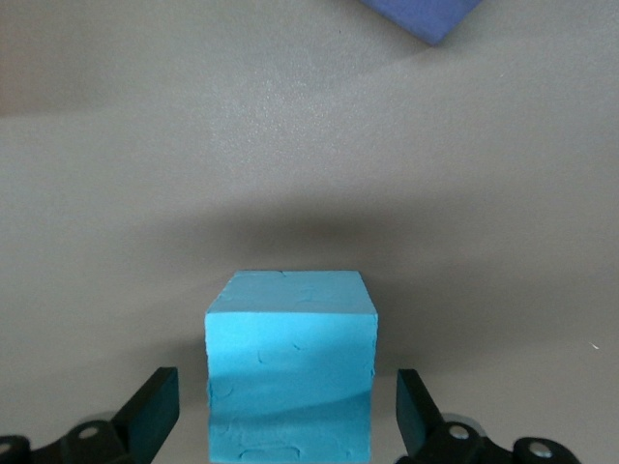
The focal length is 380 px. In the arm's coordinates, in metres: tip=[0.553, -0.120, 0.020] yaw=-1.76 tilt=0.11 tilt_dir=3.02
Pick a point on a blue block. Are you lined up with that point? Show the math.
Blue block: pixel (289, 372)
Spot straight below the gripper: (289, 377)
Gap right in the picture ≈ 0.002 m
Gap up in the picture ≈ 0.020 m
Picture right, in the arm's axes = (cos(yaw), sin(yaw)) = (cos(-1.76), sin(-1.76)) = (-0.188, -0.982)
Picture up, in the arm's axes = (-sin(yaw), cos(yaw)) = (0.982, -0.188)
Move = gap right * picture right + gap up * picture up = 0.002 * (-0.188, -0.982) + 0.020 * (0.982, -0.188) = (0.019, -0.006) m
New position = tip + move = (0.553, -0.120) + (0.019, -0.006) = (0.572, -0.126) m
Distance to move = sqrt(0.019^2 + (-0.006)^2) = 0.01992 m
Lined up (within 0.02 m)? 0.01992 < 0.02, so yes
